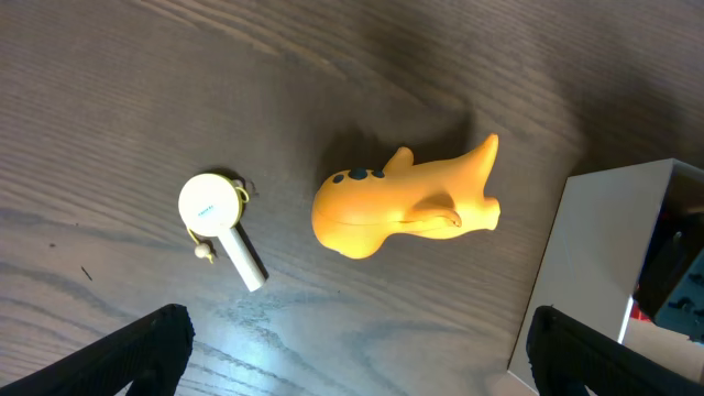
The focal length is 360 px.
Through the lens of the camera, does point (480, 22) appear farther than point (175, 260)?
Yes

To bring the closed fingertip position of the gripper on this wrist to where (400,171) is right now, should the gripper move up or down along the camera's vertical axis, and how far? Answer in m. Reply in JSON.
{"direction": "up", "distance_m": 0.054}

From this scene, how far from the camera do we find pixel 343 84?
315mm

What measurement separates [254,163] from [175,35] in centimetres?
12.9

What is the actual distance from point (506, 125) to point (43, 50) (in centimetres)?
40.2

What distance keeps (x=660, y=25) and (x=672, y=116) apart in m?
0.092

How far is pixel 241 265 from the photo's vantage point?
0.286 meters

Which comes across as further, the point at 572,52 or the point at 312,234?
the point at 572,52

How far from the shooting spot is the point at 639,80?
348 millimetres

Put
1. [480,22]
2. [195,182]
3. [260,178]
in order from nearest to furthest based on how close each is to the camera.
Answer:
[195,182], [260,178], [480,22]

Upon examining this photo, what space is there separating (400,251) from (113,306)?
0.783ft

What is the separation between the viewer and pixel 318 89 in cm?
31.3

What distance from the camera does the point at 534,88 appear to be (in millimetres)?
335

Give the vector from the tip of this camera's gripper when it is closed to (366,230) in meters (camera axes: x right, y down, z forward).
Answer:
(0.009, -0.012, 0.153)

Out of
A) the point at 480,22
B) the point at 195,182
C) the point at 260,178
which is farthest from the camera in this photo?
the point at 480,22

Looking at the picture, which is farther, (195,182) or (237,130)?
(237,130)

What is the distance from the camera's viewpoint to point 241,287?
29.5cm

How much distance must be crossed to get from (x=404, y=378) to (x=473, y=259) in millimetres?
120

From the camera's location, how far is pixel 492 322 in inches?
12.46

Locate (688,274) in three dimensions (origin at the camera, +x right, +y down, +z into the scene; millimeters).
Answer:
(176, 40, 187)

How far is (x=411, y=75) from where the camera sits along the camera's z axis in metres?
0.323

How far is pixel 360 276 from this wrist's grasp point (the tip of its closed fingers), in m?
0.214

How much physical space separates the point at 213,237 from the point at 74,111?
6.04 inches

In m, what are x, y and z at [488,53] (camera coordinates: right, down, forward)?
(0.125, -0.136, 0.332)

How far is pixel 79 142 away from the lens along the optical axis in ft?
0.947

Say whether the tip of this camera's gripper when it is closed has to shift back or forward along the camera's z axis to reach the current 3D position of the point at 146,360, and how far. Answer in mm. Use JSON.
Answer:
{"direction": "back", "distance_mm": 17}

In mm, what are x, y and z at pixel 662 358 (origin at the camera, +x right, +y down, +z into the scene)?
(287, 149, 330)
